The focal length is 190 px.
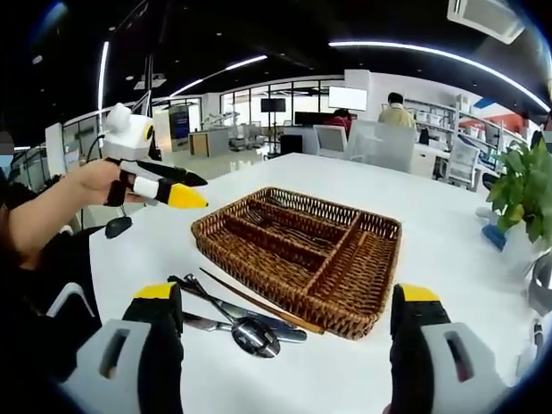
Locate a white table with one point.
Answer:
(452, 262)

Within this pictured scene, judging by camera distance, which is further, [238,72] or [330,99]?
[238,72]

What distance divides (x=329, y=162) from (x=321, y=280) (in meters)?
0.822

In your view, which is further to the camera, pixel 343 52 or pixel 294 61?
pixel 294 61

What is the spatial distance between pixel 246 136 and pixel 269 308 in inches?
215.19

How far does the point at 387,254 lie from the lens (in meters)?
0.306

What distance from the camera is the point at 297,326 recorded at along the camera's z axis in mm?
209

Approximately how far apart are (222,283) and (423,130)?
4.574 metres

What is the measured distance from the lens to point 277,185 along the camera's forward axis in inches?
26.11

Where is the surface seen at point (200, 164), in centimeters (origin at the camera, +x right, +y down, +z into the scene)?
(-175.0, -96.5, 403.0)

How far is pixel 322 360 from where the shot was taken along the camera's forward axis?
0.531 feet

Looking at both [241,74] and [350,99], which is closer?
[350,99]

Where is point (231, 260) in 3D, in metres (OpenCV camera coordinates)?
(-0.066, 0.079, 0.268)

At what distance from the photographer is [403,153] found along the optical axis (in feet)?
2.834

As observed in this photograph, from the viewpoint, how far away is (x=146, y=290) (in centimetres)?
8.2

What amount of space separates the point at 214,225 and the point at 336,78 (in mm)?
5617

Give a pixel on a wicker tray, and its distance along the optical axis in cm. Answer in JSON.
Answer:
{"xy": [300, 253], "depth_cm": 29.3}

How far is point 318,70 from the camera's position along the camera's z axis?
4221 mm

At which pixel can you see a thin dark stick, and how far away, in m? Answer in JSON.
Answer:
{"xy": [256, 302], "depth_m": 0.246}

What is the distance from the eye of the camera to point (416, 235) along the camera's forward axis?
0.358 metres

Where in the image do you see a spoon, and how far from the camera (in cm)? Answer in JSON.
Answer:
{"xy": [254, 335], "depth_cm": 19.6}
